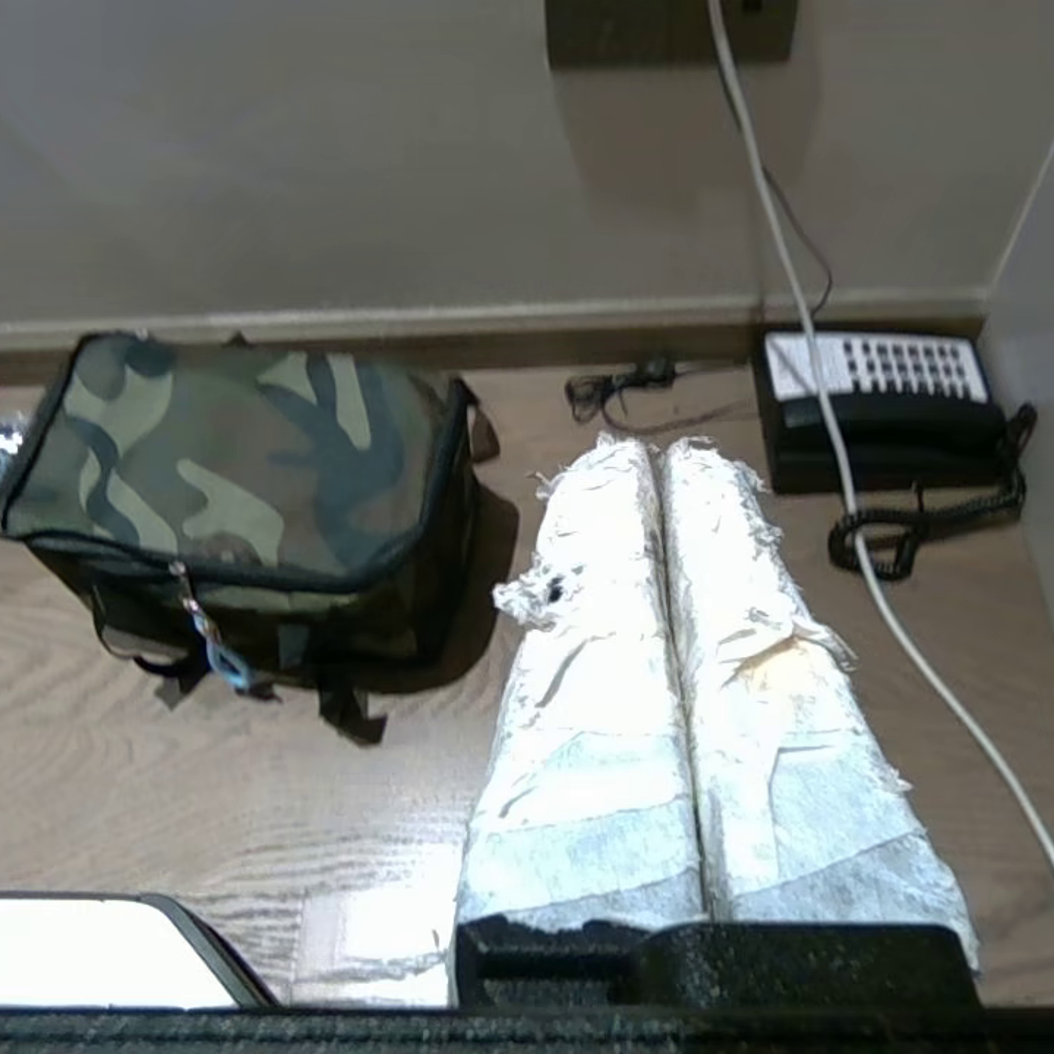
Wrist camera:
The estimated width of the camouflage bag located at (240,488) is 346 mm.
